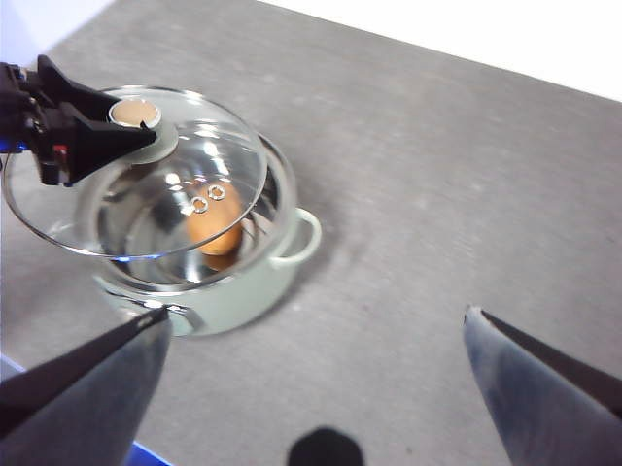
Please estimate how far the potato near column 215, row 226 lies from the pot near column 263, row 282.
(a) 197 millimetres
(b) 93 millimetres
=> b
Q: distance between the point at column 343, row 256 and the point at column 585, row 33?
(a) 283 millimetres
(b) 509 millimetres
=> b
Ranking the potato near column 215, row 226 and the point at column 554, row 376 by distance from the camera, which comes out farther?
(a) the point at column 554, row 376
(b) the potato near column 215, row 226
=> b
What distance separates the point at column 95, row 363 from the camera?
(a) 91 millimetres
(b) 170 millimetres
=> a
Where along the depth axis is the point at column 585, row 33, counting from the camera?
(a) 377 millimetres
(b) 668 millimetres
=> b
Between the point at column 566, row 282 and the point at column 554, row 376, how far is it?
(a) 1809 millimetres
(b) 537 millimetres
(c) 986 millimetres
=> b
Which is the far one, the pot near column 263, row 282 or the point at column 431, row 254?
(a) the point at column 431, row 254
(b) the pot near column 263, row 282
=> a
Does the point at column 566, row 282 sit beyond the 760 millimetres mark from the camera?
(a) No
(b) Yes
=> a
